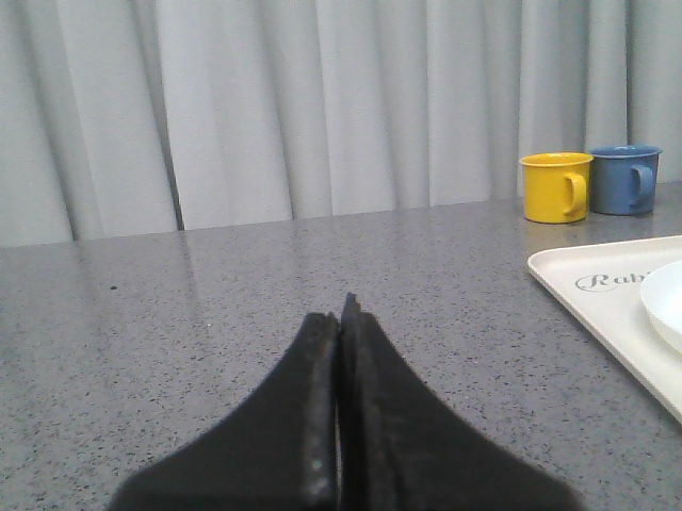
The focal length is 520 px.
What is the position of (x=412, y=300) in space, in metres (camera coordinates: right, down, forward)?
(0.057, 0.055, 0.420)

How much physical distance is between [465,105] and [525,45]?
0.333 ft

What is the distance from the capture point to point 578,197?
1.801ft

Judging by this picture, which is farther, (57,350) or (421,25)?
(421,25)

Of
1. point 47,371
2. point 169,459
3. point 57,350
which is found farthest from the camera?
point 57,350

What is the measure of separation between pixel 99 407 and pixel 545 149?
0.598 meters

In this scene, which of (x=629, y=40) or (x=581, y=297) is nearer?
(x=581, y=297)

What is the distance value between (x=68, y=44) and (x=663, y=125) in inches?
30.05

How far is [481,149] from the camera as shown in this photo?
699 mm

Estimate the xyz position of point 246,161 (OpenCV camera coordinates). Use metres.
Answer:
(-0.127, -0.094, 0.696)

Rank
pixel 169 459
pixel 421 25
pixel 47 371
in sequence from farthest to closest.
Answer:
pixel 421 25
pixel 47 371
pixel 169 459

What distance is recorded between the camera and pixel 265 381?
0.088 m

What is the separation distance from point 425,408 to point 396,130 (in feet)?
2.125

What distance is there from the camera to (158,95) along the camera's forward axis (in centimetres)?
68.8

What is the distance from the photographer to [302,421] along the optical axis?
7.3 centimetres

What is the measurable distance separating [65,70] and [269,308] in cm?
45.7

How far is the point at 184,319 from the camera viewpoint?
433 millimetres

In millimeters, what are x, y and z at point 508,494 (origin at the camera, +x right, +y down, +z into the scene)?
(18, 28, 56)

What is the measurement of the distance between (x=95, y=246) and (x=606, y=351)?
61.8cm

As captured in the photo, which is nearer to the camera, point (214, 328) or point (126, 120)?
point (214, 328)

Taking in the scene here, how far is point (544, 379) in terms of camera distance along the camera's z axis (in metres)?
0.297

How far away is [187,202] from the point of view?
0.712 meters

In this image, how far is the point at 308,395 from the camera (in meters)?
0.081
